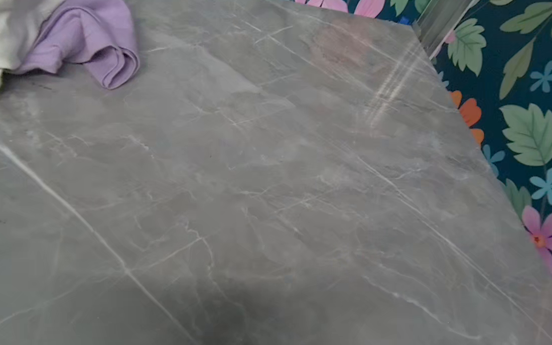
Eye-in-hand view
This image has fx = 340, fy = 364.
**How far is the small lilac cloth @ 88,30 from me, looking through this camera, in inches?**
9.5 inches from the camera.

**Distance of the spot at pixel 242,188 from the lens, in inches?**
It's roughly 9.7 inches from the lens.

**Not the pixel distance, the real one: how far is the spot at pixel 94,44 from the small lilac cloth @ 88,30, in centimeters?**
Close to 1.1 centimeters.

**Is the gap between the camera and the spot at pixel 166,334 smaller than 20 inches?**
Yes

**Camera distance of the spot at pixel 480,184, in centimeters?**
Its depth is about 33.6 centimeters.

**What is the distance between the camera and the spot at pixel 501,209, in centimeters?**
32.5 centimeters or so.

